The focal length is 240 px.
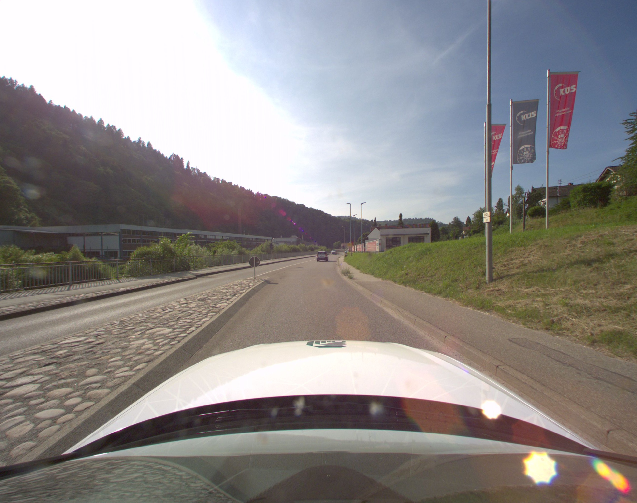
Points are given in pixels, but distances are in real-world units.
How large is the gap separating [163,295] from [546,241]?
13.5 meters

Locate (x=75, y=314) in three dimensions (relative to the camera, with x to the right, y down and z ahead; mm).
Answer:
(-7494, 1932, 7221)

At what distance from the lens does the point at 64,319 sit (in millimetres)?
6567

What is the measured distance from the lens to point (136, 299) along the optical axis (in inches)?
369

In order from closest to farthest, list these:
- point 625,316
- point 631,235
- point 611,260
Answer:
point 625,316 < point 611,260 < point 631,235

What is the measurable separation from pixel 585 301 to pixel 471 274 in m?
2.99

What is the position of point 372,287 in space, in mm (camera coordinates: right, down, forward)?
(1891, 1406, 9070)

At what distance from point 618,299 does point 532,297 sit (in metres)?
1.12

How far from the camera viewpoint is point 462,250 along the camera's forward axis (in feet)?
29.7

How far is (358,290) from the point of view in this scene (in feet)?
30.7

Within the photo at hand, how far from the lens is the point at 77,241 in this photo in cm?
6755

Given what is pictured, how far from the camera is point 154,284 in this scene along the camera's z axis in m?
12.8

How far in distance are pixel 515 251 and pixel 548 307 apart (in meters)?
3.46

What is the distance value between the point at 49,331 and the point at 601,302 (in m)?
10.9

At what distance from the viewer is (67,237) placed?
68.3 m

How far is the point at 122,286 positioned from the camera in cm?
1226

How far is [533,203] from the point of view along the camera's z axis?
2441 inches

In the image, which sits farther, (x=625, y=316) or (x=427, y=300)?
(x=427, y=300)

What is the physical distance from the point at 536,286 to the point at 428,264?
5.08 m

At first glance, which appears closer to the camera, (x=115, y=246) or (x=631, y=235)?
(x=631, y=235)

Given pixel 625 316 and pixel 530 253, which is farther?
pixel 530 253

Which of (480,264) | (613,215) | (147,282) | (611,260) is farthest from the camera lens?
(613,215)

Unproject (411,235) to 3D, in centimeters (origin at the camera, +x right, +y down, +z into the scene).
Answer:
(2362, -374, 6335)
